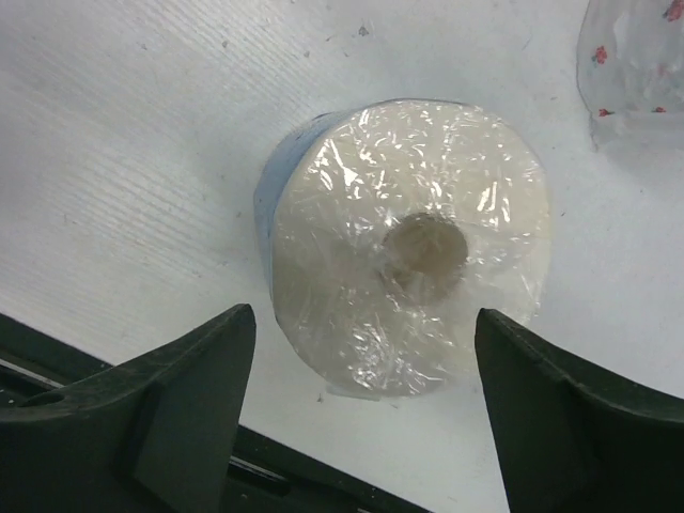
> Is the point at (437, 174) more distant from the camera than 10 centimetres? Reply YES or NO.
YES
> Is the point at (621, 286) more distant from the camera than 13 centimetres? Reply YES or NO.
YES
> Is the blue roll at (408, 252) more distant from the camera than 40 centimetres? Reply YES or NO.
NO
